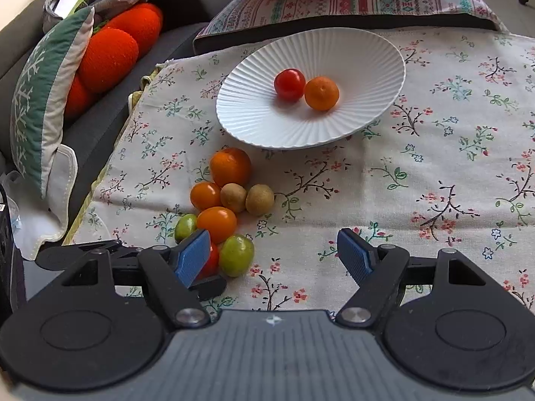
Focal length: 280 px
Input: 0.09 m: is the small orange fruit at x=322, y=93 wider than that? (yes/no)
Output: no
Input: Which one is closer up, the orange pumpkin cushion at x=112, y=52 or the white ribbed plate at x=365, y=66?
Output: white ribbed plate
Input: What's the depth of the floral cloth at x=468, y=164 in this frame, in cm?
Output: 20.5
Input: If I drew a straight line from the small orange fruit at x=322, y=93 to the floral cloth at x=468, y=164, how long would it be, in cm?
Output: 16.2
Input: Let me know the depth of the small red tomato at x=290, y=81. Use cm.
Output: 30.9
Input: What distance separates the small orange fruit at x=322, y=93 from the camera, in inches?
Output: 11.1
